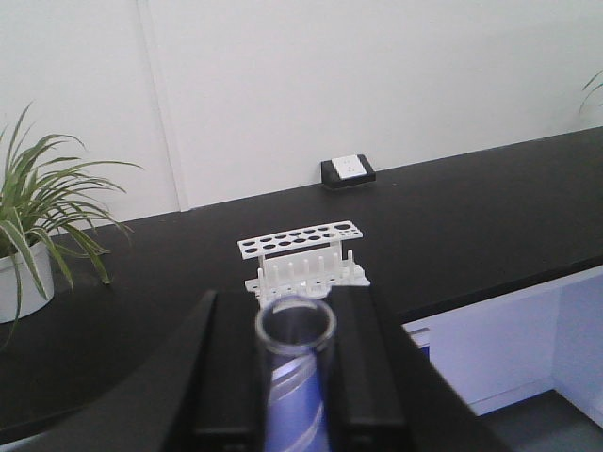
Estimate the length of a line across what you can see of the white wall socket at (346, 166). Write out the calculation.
Real span ≈ 8.3 cm
Edges: (335, 169), (361, 163)
Span in pixels = √((361 − 335)² + (169 − 163)²) = 27 px
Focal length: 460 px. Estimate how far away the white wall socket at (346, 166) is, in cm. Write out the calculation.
Distance = focal length × real span / span in pixels = 460 × 8.3 / 27 = 141.4 cm
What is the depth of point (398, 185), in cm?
135.5
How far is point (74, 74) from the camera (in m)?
1.151
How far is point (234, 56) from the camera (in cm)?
126.0
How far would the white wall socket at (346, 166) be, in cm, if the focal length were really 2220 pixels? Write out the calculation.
Distance = focal length × real span / span in pixels = 2220 × 8.3 / 27 = 682.4 cm
